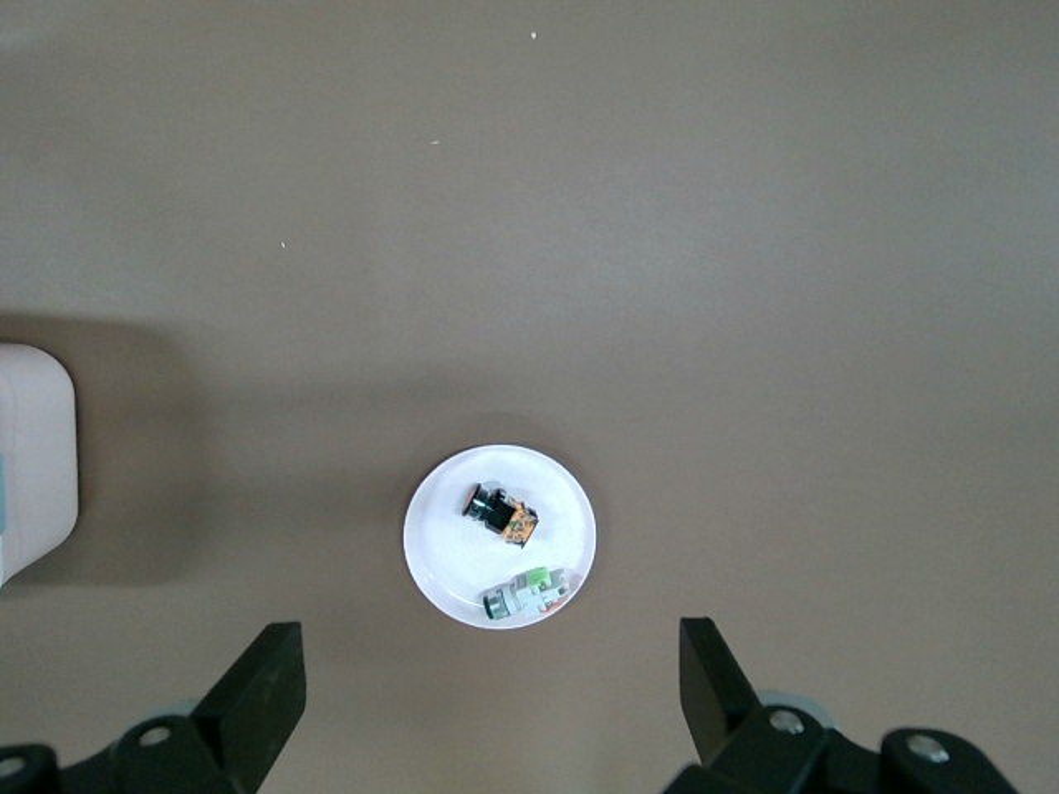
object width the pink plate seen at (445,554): 18.7 cm
